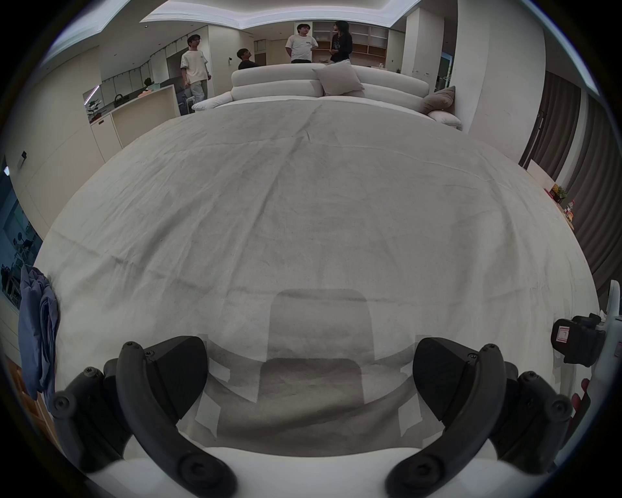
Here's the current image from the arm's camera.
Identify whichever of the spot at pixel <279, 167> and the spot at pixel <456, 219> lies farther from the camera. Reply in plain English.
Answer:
It would be the spot at pixel <279, 167>.
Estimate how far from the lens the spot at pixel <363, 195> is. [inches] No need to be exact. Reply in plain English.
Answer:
Looks like 6 inches.
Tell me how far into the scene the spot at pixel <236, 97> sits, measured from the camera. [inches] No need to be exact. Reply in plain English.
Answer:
The camera is 63 inches from the spot at pixel <236, 97>.
